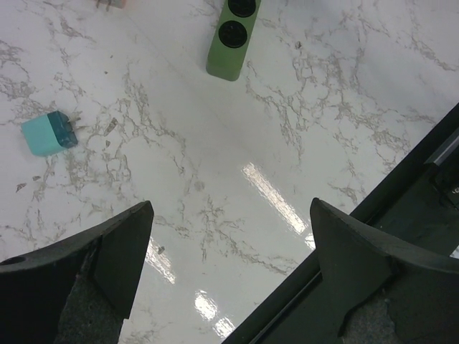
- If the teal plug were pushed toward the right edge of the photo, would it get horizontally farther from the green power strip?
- No.
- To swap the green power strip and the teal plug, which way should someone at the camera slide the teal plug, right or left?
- Right.
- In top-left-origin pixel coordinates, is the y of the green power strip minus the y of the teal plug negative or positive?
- Negative.
